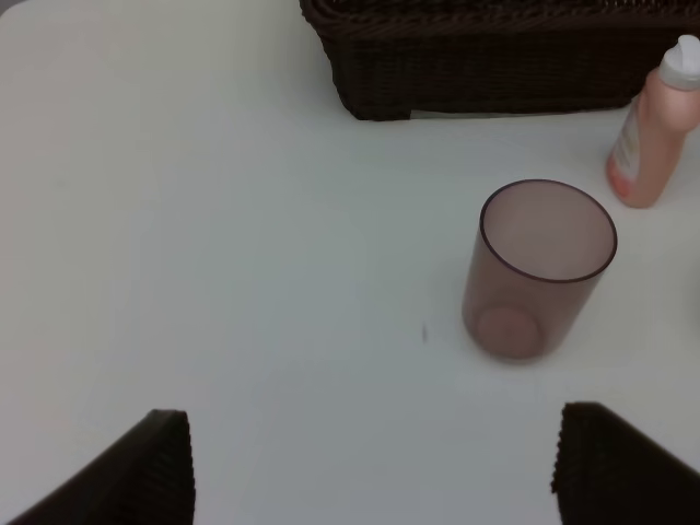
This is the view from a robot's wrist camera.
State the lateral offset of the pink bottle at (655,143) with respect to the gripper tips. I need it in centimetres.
19.3 cm to the right.

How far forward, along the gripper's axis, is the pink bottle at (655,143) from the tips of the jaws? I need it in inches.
12.9 in.

